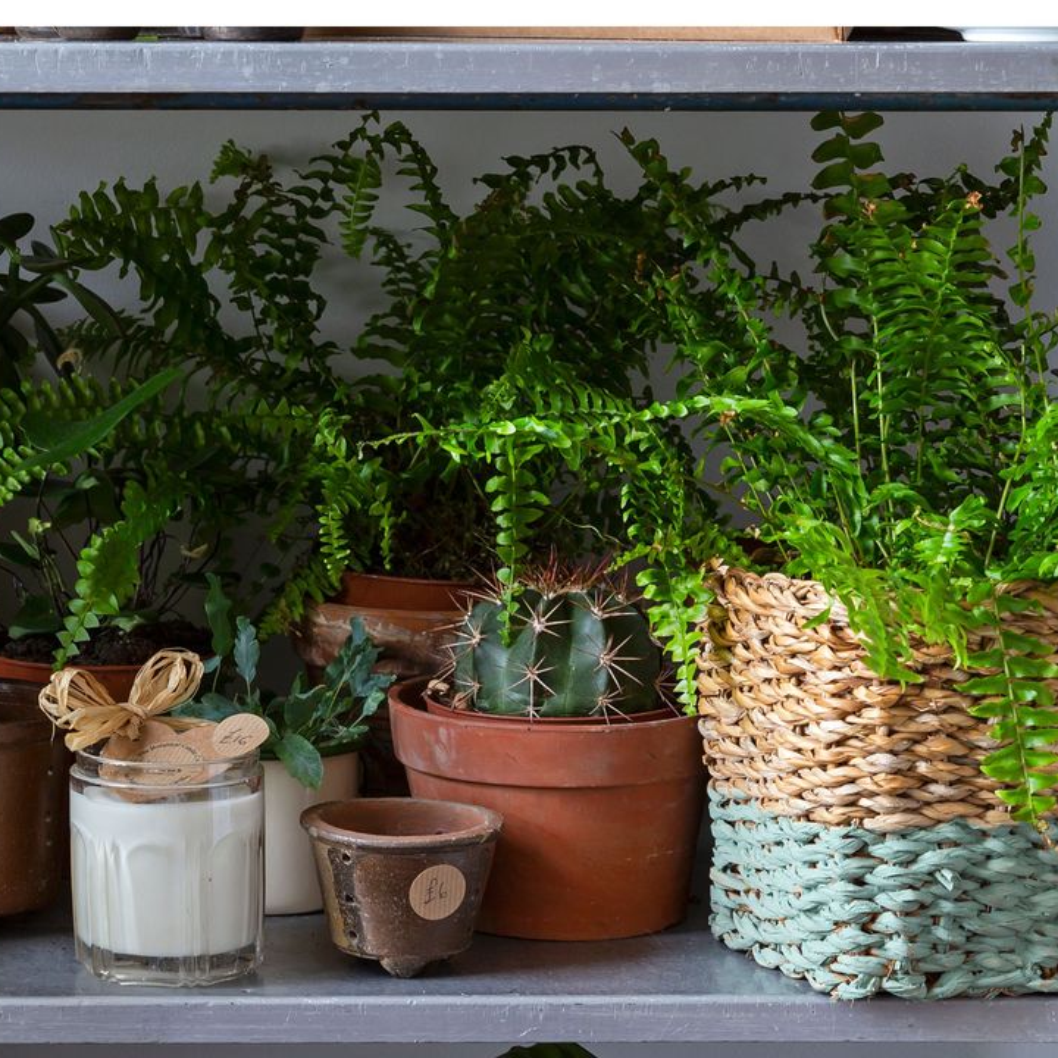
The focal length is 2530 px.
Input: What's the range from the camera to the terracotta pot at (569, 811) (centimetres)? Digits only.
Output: 113.8
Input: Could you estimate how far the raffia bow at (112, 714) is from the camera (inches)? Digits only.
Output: 43.8
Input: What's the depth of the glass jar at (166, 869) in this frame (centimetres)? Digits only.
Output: 110.5
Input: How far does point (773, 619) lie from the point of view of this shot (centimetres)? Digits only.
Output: 107.5
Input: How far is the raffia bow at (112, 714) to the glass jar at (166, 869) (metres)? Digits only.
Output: 0.072
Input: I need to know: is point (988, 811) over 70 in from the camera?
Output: nope
